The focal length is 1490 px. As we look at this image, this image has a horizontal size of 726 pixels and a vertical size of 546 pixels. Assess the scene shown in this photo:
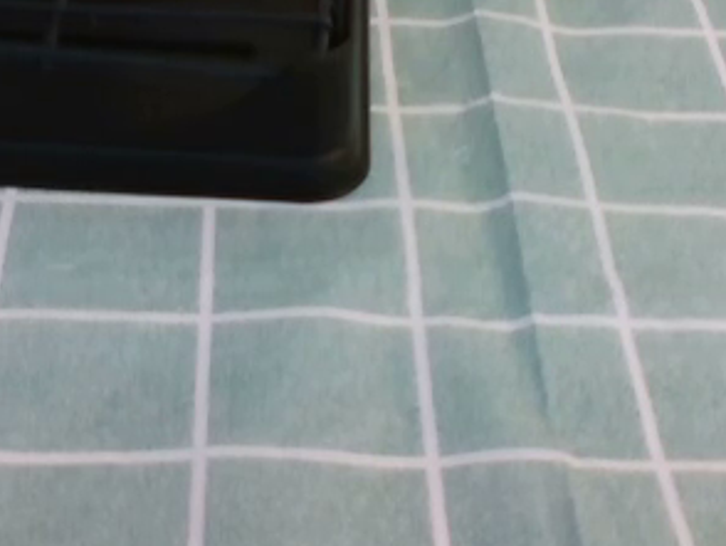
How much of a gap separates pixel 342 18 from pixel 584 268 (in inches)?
3.40

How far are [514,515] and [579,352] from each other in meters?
0.05

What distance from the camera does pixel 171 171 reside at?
1.209ft

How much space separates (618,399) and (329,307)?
2.71 inches

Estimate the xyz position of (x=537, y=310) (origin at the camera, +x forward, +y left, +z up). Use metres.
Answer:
(0.357, -0.041, -0.009)

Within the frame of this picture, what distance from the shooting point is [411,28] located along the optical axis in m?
0.43

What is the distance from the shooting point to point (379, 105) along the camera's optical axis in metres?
0.41

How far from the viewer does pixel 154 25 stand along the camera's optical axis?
403 millimetres

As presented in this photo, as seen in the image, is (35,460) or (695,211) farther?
(695,211)

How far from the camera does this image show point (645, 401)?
341mm

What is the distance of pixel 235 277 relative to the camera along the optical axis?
13.92 inches

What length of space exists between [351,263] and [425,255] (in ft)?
0.06

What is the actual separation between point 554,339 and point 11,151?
0.457ft

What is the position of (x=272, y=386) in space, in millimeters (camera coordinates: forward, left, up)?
(331, 20, -25)

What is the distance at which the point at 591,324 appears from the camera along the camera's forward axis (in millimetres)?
356

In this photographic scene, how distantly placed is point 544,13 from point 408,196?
0.10 meters

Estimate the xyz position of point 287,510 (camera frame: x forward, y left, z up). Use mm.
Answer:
(309, 15, -48)

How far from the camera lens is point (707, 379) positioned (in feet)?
1.14

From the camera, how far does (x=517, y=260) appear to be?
368 mm
